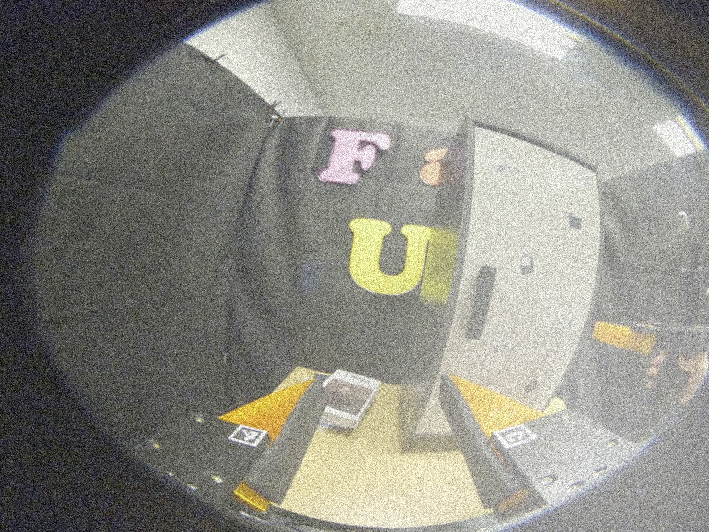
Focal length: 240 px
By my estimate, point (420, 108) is 1991 millimeters from the camera.
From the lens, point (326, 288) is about 955 millimeters away.
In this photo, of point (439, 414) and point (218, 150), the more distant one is point (218, 150).
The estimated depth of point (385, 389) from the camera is 872 millimeters.
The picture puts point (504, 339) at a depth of 383 millimeters.
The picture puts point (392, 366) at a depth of 933 millimeters.
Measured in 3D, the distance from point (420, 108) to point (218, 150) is 2284 millimeters.
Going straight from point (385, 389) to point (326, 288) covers 550 millimeters.
